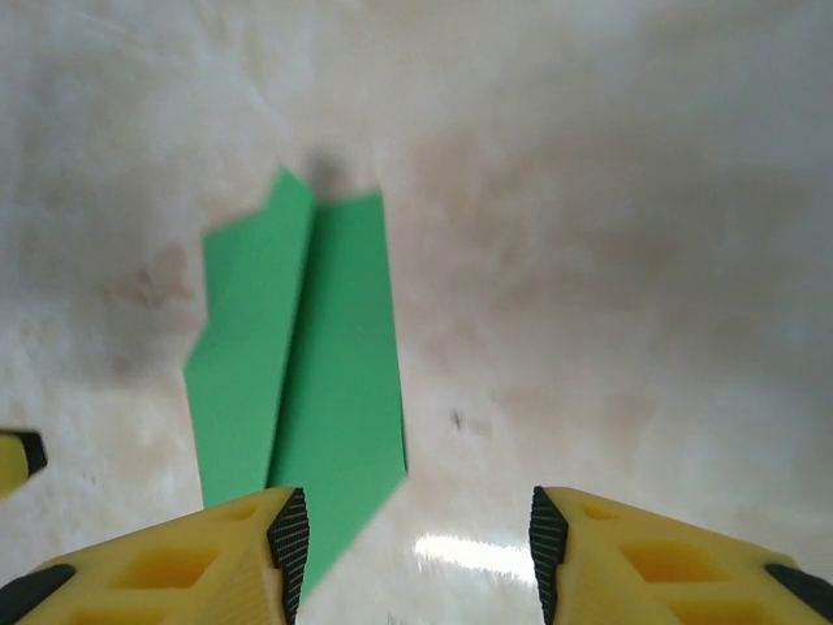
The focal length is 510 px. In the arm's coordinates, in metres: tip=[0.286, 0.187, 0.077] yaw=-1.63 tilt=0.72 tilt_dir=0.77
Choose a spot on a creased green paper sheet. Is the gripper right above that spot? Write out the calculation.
Creased green paper sheet: pixel (340, 449)
Spot straight below the gripper: (538, 442)
Gap right in the image ≈ -0.073 m
Gap up in the image ≈ -0.011 m
Image right, in the arm's axes = (cos(yaw), sin(yaw)) = (cos(-1.63), sin(-1.63)) = (-0.059, -0.998)
Image up, in the arm's axes = (-sin(yaw), cos(yaw)) = (0.998, -0.059)
Move = gap right × image right + gap up × image up = -0.073 × (-0.059, -0.998) + (-0.011) × (0.998, -0.059) = (-0.007, 0.074) m
New position = tip + move = (0.286, 0.187) + (-0.007, 0.074) = (0.279, 0.261) m
Length of the move = √((-0.007)² + 0.074²) = 0.074 m
Lined up (within 0.02 m)? 0.074 ≥ 0.02, so no
